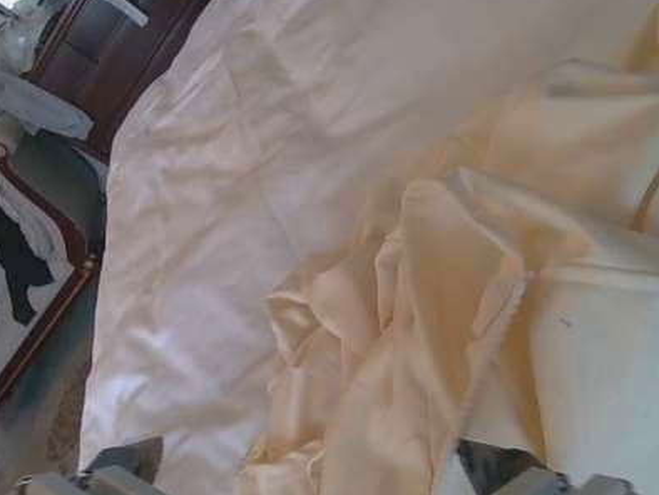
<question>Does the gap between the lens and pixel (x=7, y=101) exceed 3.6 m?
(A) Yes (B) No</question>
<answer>B</answer>
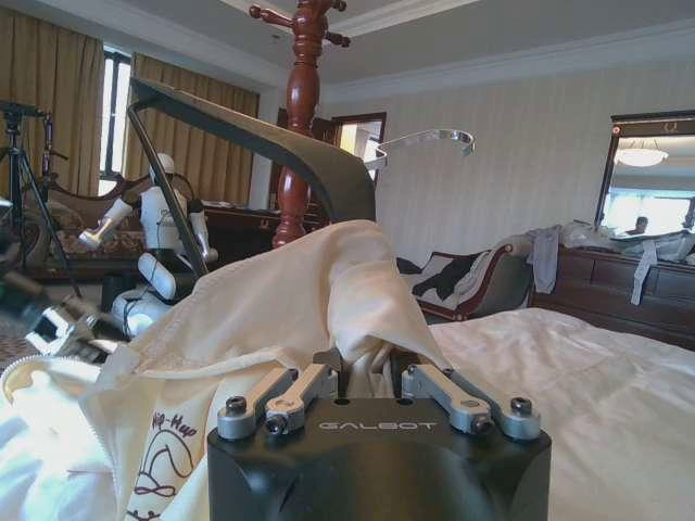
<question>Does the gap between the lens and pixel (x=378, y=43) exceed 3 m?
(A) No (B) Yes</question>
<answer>B</answer>
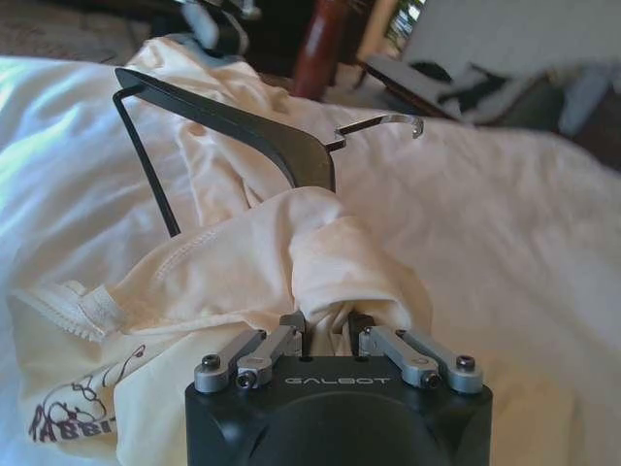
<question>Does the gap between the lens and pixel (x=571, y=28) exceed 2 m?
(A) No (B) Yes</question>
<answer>B</answer>
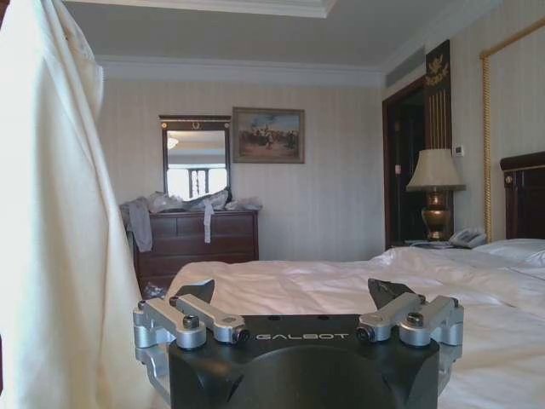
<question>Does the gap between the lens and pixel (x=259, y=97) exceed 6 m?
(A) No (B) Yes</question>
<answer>A</answer>
